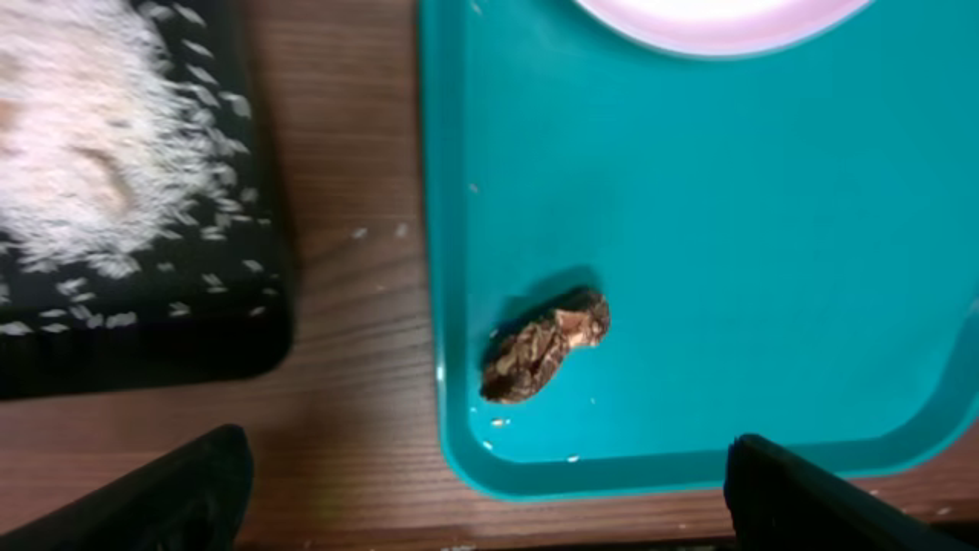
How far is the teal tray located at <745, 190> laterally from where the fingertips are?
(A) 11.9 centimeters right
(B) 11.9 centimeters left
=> (A) 11.9 centimeters right
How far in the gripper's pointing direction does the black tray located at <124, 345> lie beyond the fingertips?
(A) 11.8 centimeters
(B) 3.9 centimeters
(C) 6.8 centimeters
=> (A) 11.8 centimeters
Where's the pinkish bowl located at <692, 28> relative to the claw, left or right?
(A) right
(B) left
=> (A) right
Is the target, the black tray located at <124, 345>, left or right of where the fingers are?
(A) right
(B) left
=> (B) left
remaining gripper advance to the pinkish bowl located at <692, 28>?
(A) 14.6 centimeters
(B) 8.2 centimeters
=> (A) 14.6 centimeters
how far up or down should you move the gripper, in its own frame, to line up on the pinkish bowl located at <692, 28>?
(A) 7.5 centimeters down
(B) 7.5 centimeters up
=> (B) 7.5 centimeters up
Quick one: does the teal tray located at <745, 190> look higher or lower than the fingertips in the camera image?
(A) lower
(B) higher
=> (B) higher
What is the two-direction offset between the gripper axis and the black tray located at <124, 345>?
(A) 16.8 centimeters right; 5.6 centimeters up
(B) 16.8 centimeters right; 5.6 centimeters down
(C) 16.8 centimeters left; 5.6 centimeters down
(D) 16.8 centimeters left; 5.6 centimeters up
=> (C) 16.8 centimeters left; 5.6 centimeters down
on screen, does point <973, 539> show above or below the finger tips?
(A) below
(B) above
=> (A) below
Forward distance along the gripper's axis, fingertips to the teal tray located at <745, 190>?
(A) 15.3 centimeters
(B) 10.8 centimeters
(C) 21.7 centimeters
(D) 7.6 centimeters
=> (A) 15.3 centimeters
